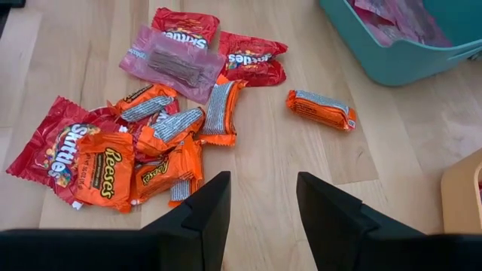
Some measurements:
With y measured upward from the image's bottom edge, is the y of the red pack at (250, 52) less than the y of the orange candy packet at (218, 132)?
Answer: no
If the picture were mirrored top-to-bottom, would the orange candy packet at (218, 132) then sit nearer the bottom edge than the red pack?
Answer: no
